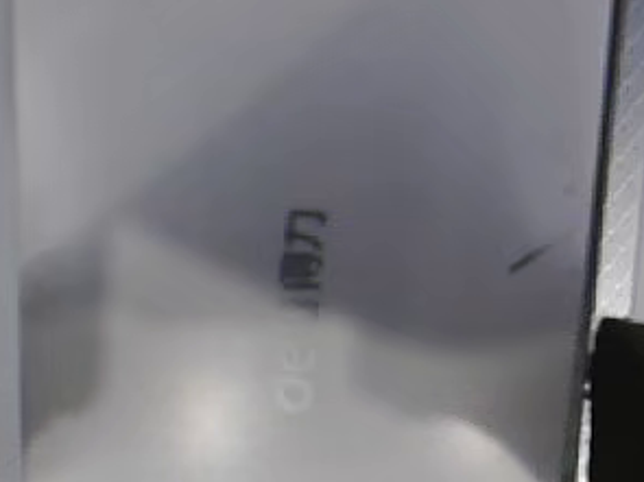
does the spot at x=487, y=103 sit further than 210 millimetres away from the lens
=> no
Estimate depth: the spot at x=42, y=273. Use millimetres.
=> ~116 millimetres
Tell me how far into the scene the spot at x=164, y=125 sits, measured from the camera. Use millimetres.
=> ~111 millimetres
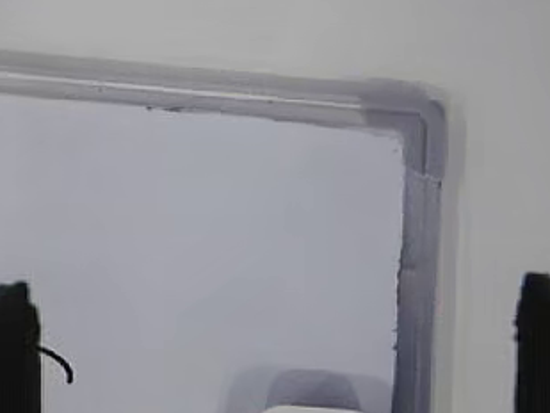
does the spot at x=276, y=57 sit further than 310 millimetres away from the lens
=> yes
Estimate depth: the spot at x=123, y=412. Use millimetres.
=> ~428 millimetres
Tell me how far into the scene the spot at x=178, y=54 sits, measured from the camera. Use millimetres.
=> ~489 millimetres
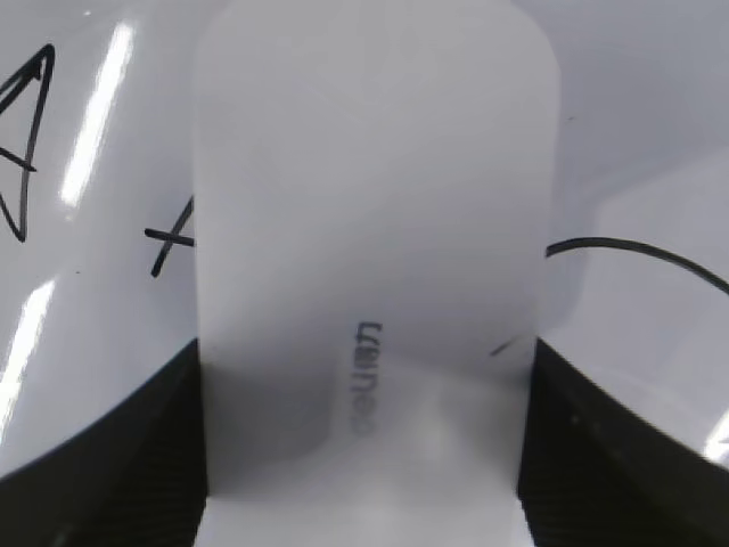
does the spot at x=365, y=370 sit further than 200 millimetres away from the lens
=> no
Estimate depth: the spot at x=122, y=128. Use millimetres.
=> ~179 millimetres
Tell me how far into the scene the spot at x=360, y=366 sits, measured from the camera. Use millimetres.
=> ~101 millimetres
